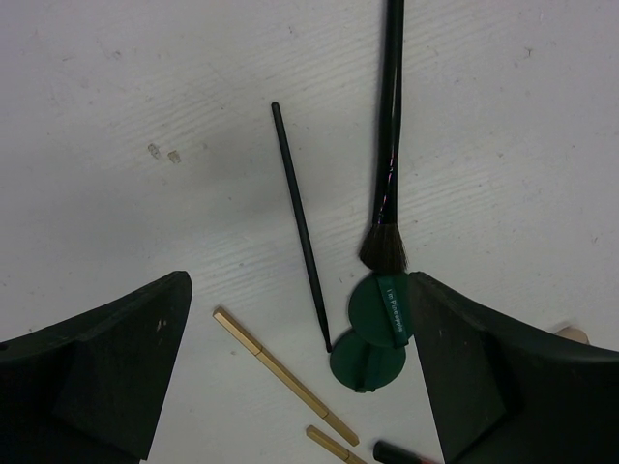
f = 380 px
Query: Which side of the fingers is the fluffy black brush @ (383, 255) on, and how far over?
A: 0.05 meters left B: 0.05 meters right
Result: B: 0.05 meters right
Query: Figure out the distance from the fingertips to the thin black brush handle @ (297, 207).
A: 0.01 meters B: 0.08 meters C: 0.02 meters D: 0.04 meters
Result: B: 0.08 meters
Query: How far away along the pointing direction is the fluffy black brush @ (383, 255) from the gripper fingertips?
A: 0.05 meters B: 0.12 meters C: 0.08 meters D: 0.04 meters
Result: A: 0.05 meters
